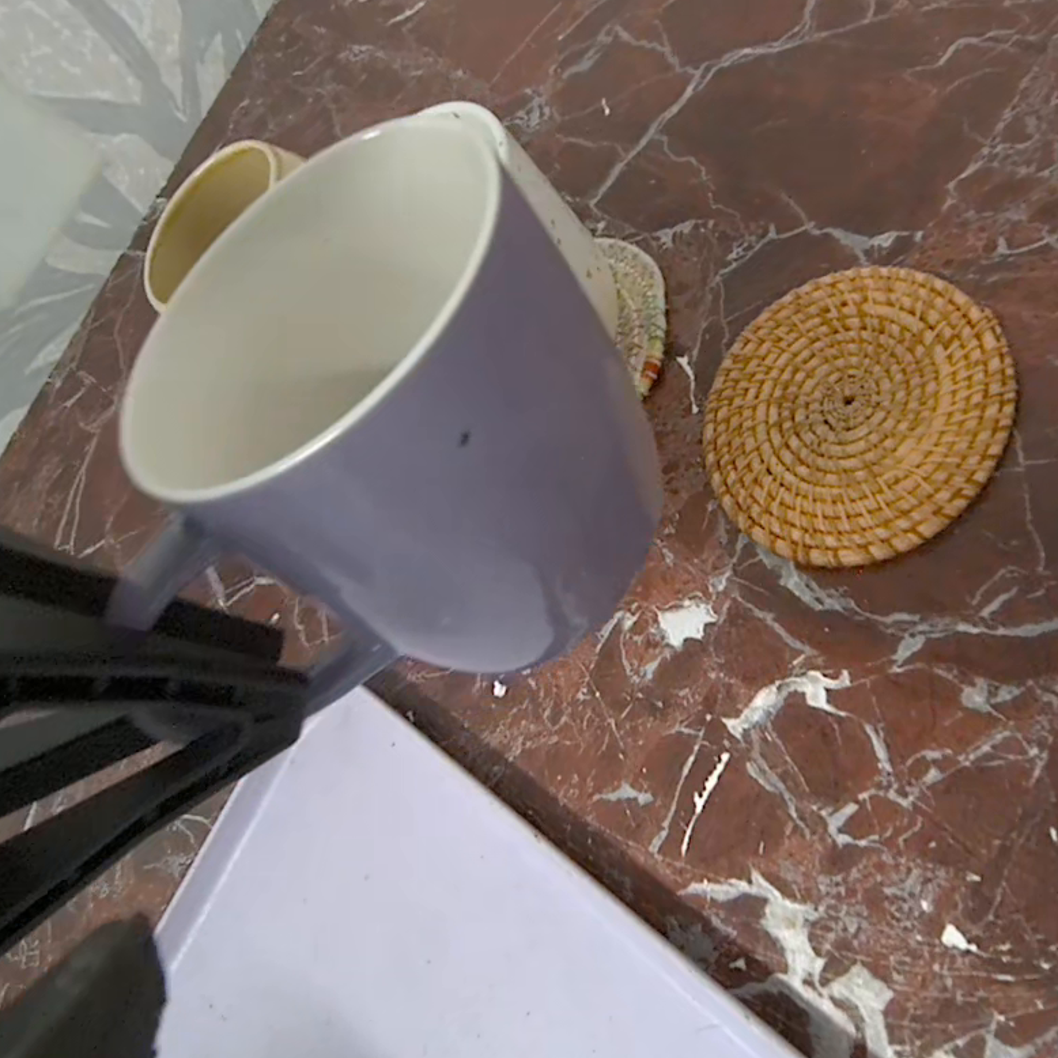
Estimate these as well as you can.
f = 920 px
<question>Can the hand, opened 15 cm, get around the lavender mug? (Y/N)</question>
<answer>Y</answer>
